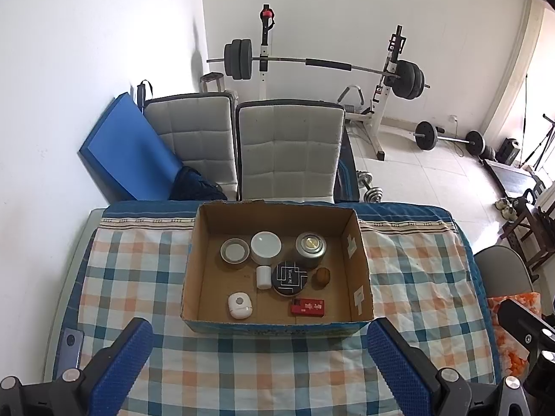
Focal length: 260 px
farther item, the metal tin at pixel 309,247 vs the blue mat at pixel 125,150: the blue mat
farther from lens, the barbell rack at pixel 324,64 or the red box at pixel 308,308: the barbell rack
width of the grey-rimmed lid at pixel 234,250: 2.5 in
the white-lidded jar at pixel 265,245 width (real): 2.6 in
